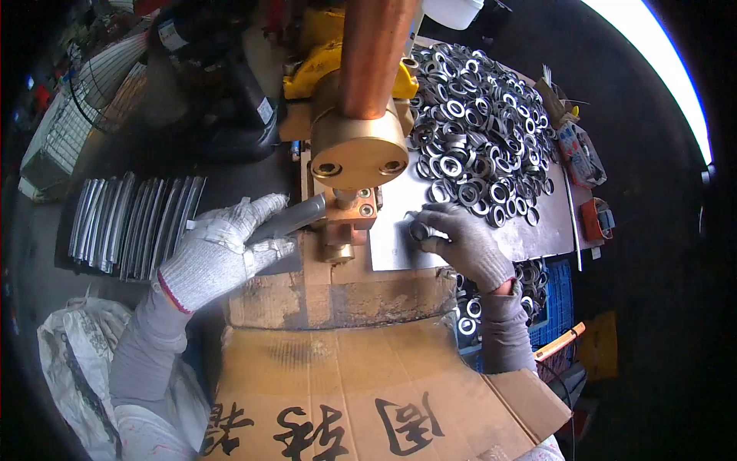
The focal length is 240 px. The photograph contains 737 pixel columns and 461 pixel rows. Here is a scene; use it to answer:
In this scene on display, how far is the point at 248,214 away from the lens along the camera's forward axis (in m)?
0.236

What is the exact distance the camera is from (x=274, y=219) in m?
0.284

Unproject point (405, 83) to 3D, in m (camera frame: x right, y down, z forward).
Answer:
(0.032, -0.095, 0.133)

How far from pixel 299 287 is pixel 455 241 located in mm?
275

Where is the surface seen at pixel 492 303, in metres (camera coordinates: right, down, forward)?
(0.208, 0.119, 0.308)

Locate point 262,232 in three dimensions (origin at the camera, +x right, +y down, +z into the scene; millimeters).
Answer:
(-117, 7, 271)

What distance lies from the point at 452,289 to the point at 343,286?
0.223m

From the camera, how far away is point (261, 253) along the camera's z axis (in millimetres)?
246

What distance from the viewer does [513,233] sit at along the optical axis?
516mm

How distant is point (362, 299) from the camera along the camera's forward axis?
420 millimetres

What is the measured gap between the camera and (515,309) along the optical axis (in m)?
0.293

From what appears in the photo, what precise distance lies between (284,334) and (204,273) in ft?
0.763

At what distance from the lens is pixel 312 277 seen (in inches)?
16.20

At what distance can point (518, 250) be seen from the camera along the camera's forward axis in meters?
0.504

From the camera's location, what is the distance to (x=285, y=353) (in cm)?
32.5

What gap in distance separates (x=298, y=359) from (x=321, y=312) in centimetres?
10.4
